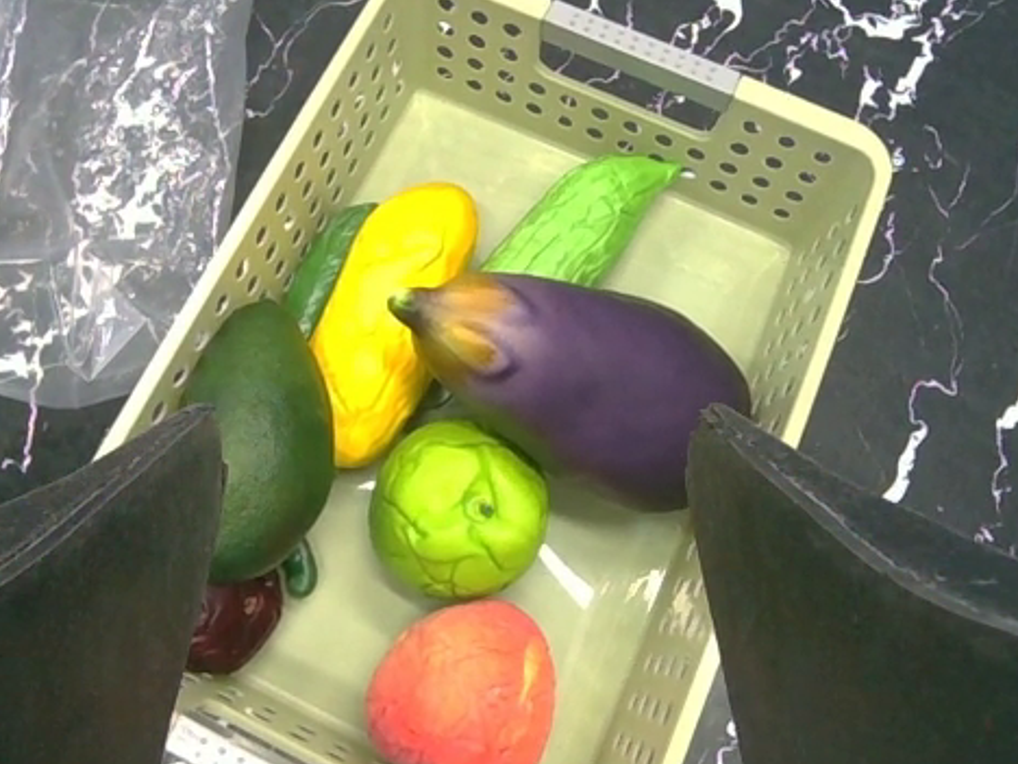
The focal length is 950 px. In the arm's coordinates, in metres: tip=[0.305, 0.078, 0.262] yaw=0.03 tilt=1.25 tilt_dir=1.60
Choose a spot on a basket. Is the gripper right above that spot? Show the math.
Basket: at (440, 105)
Going straight down, the gripper lands at: (450, 555)
Offset right in the picture: about -0.004 m
Offset up in the picture: about 0.211 m
Picture right, in the arm's axes = (cos(yaw), sin(yaw)) = (cos(0.03), sin(0.03)) = (1.000, 0.030)
Picture up, in the arm's axes = (-sin(yaw), cos(yaw)) = (-0.030, 1.000)
Move = offset right * picture right + offset up * picture up = -0.004 * (1.000, 0.030) + 0.211 * (-0.030, 1.000) = (-0.010, 0.211) m
Goal = tip + move = (0.305, 0.078) + (-0.010, 0.211) = (0.295, 0.289) m
Distance to move = sqrt((-0.010)^2 + 0.211^2) = 0.211 m
Lined up (within 0.02 m)? 0.211 >= 0.02, so no
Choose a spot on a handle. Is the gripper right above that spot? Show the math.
Handle: at (575, 29)
Going straight down, the gripper lands at: (450, 555)
Offset right in the picture: about 0.050 m
Offset up in the picture: about 0.196 m
Picture right, in the arm's axes = (cos(yaw), sin(yaw)) = (cos(0.03), sin(0.03)) = (1.000, 0.030)
Picture up, in the arm's axes = (-sin(yaw), cos(yaw)) = (-0.030, 1.000)
Move = offset right * picture right + offset up * picture up = 0.050 * (1.000, 0.030) + 0.196 * (-0.030, 1.000) = (0.044, 0.198) m
Goal = tip + move = (0.305, 0.078) + (0.044, 0.198) = (0.349, 0.276) m
Distance to move = sqrt(0.044^2 + 0.198^2) = 0.203 m
Lined up (within 0.02 m)? 0.203 >= 0.02, so no
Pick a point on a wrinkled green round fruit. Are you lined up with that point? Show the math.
Wrinkled green round fruit: at (460, 493)
Going straight down, the gripper lands at: (450, 555)
Offset right in the picture: about 0.003 m
Offset up in the picture: about 0.021 m
Picture right, in the arm's axes = (cos(yaw), sin(yaw)) = (cos(0.03), sin(0.03)) = (1.000, 0.030)
Picture up, in the arm's axes = (-sin(yaw), cos(yaw)) = (-0.030, 1.000)
Move = offset right * picture right + offset up * picture up = 0.003 * (1.000, 0.030) + 0.021 * (-0.030, 1.000) = (0.002, 0.021) m
Goal = tip + move = (0.305, 0.078) + (0.002, 0.021) = (0.307, 0.099) m
Distance to move = sqrt(0.002^2 + 0.021^2) = 0.021 m
Lined up (within 0.02 m)? 0.021 >= 0.02, so no
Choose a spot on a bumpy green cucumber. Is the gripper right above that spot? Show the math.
Bumpy green cucumber: at (568, 238)
Going straight down, the gripper lands at: (450, 555)
Offset right in the picture: about 0.048 m
Offset up in the picture: about 0.125 m
Picture right, in the arm's axes = (cos(yaw), sin(yaw)) = (cos(0.03), sin(0.03)) = (1.000, 0.030)
Picture up, in the arm's axes = (-sin(yaw), cos(yaw)) = (-0.030, 1.000)
Move = offset right * picture right + offset up * picture up = 0.048 * (1.000, 0.030) + 0.125 * (-0.030, 1.000) = (0.044, 0.126) m
Goal = tip + move = (0.305, 0.078) + (0.044, 0.126) = (0.349, 0.204) m
Distance to move = sqrt(0.044^2 + 0.126^2) = 0.133 m
Lined up (within 0.02 m)? 0.133 >= 0.02, so no
